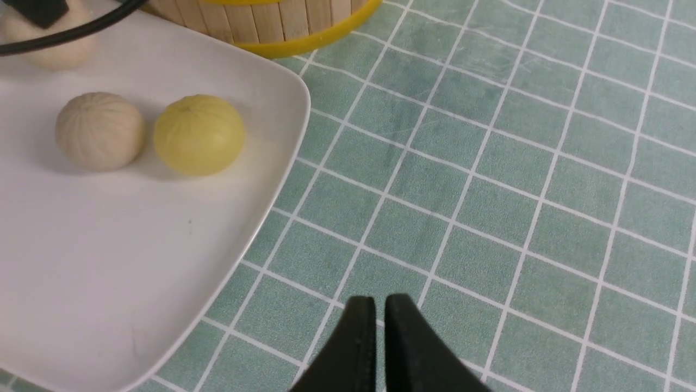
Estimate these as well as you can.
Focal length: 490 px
| camera-to-green checked cloth seen at (489, 190) distance | 333 mm |
| camera depth of the spot at (541, 157) | 344 mm |
| depth reading for the spot at (250, 107) | 349 mm |
| the spot at (544, 274) z-depth | 308 mm |
| the spot at (331, 139) camera depth | 349 mm |
